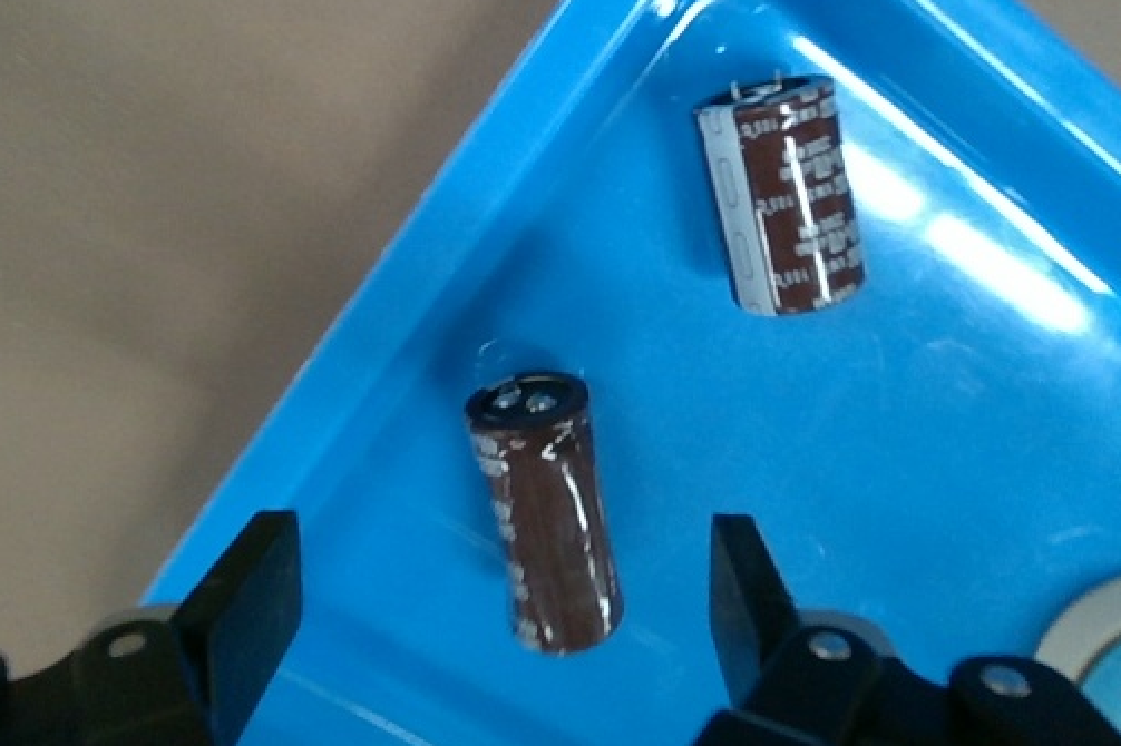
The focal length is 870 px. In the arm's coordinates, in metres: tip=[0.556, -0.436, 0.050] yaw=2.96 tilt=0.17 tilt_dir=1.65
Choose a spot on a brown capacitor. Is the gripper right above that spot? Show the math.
Brown capacitor: pixel (529, 421)
Spot straight below the gripper: (505, 493)
Error right in the picture ≈ 0.005 m
Error up in the picture ≈ 0.016 m
Picture right, in the arm's axes = (cos(yaw), sin(yaw)) = (cos(2.96), sin(2.96)) = (-0.984, 0.181)
Picture up, in the arm's axes = (-sin(yaw), cos(yaw)) = (-0.181, -0.984)
Move = error right × picture right + error up × picture up = 0.005 × (-0.984, 0.181) + 0.016 × (-0.181, -0.984) = (-0.008, -0.015) m
Goal = tip + move = (0.556, -0.436) + (-0.008, -0.015) = (0.548, -0.451) m
Length of the move = √((-0.008)² + (-0.015)²) = 0.017 m
Lined up (within 0.02 m)? 0.017 < 0.02, so yes
